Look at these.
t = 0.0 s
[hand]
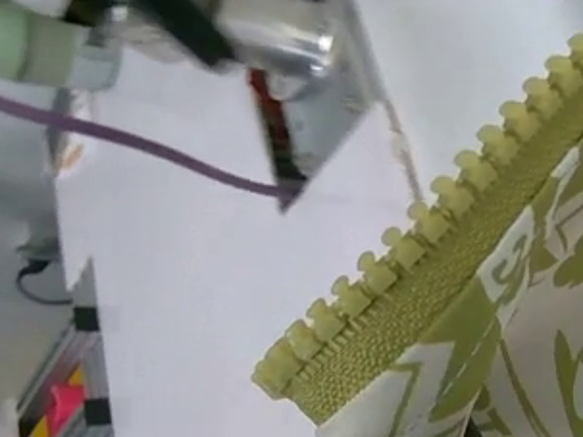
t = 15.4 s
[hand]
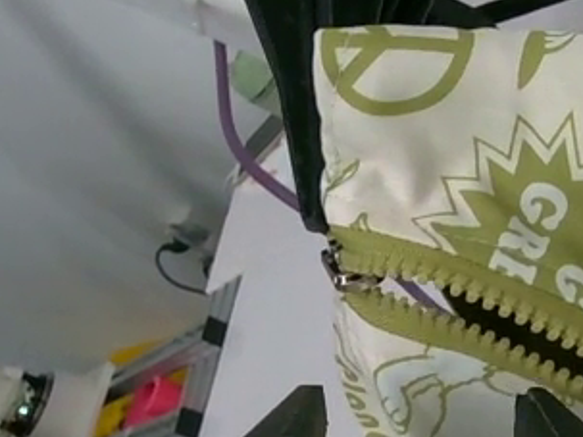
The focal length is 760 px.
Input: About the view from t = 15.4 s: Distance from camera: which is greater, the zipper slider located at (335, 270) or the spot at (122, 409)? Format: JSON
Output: {"answer": "spot at (122, 409)"}
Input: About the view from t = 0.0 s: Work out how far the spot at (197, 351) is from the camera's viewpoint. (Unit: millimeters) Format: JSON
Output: {"answer_mm": 645}
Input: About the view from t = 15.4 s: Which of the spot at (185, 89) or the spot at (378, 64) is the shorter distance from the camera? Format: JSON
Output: {"answer": "spot at (378, 64)"}
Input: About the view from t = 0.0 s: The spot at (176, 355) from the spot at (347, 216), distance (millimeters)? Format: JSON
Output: {"answer_mm": 275}
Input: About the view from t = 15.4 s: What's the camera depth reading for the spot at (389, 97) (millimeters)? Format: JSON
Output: {"answer_mm": 164}
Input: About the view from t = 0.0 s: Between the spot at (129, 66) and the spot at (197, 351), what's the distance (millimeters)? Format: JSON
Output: {"answer_mm": 356}
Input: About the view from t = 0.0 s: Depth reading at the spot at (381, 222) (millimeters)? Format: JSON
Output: {"answer_mm": 445}
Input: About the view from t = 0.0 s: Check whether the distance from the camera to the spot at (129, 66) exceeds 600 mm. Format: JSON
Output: {"answer": true}
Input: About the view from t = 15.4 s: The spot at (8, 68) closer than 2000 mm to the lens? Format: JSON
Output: {"answer": true}
